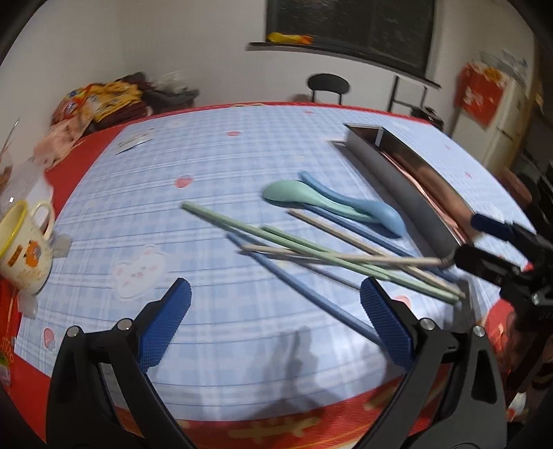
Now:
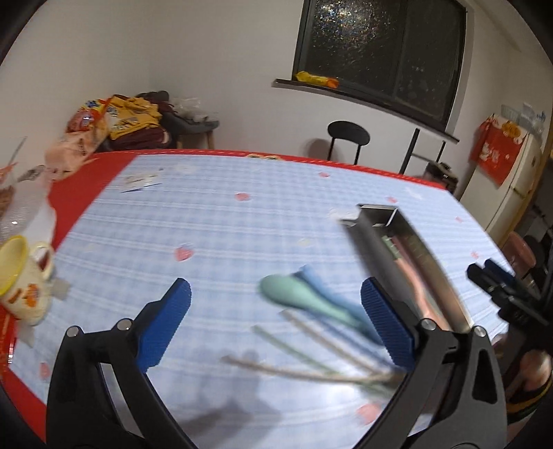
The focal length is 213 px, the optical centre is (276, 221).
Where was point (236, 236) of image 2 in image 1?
[233, 160]
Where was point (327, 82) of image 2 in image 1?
[300, 39]
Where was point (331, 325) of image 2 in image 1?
[342, 219]
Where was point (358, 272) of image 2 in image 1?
[357, 178]
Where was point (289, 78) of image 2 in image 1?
[261, 40]
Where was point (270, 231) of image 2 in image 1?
[265, 154]
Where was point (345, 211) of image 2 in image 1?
[334, 136]
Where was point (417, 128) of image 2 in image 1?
[396, 75]
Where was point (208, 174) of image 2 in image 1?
[197, 123]
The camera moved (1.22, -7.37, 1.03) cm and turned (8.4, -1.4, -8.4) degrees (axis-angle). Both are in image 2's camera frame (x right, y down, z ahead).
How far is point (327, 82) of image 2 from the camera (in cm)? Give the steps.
Same point in image 1: (300, 39)
Lens distortion: too large to triangulate
Depth ≈ 100.5 cm
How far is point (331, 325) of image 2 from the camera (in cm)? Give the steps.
Same point in image 1: (342, 219)
Lens distortion: too large to triangulate
Depth ≈ 21.2 cm
